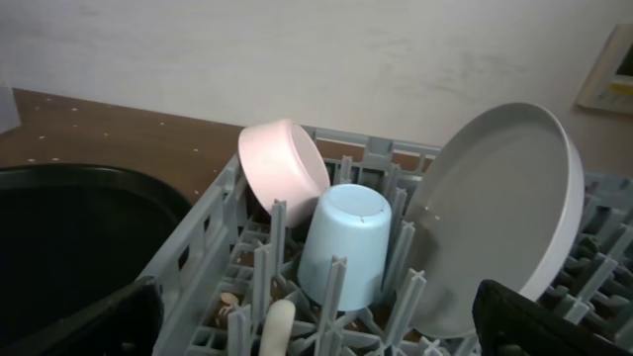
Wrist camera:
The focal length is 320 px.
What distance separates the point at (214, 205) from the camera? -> 0.262 m
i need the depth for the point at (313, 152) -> 0.326 m
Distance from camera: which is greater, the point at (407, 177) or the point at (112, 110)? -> The point at (112, 110)
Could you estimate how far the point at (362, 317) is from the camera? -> 0.264 m
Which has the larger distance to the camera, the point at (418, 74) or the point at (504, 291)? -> The point at (418, 74)
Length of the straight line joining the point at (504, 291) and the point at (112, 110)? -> 0.734 m
